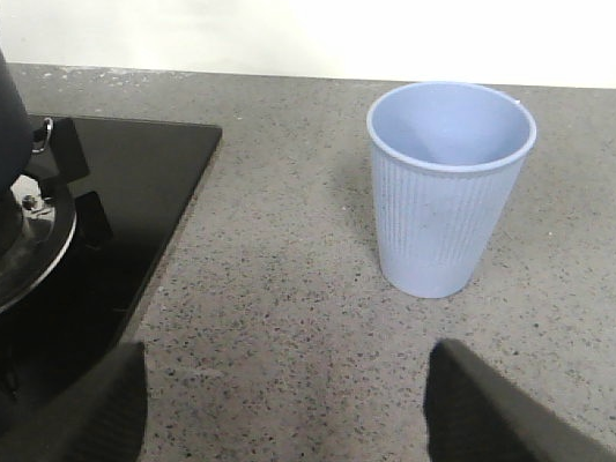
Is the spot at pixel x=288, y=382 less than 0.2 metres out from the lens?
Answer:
No
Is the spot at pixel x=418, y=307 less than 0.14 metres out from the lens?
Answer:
No
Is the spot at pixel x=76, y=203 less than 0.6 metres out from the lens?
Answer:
Yes
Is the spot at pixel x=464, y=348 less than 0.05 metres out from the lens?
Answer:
No
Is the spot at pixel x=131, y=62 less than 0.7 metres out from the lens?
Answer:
Yes
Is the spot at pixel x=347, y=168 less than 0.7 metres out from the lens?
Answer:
Yes
